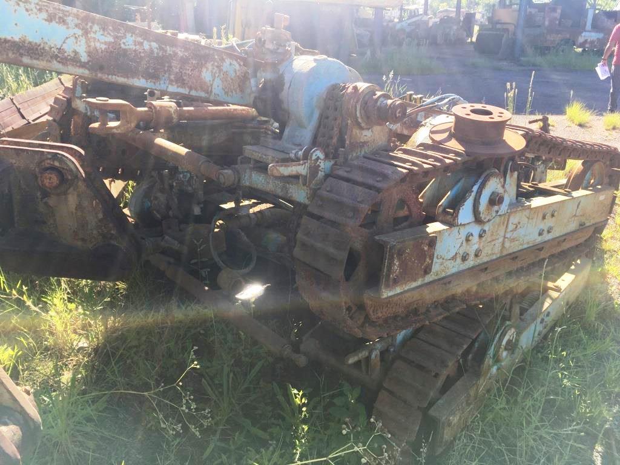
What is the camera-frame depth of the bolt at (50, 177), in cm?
267.0
